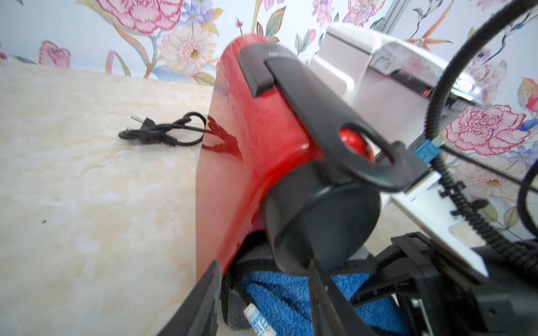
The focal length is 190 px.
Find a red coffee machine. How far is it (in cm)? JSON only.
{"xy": [290, 175], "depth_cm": 8.8}
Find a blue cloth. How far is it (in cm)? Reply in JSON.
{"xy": [292, 309], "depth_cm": 13.8}
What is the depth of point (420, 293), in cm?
11.6
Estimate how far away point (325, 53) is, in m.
0.26
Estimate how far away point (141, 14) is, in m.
0.41
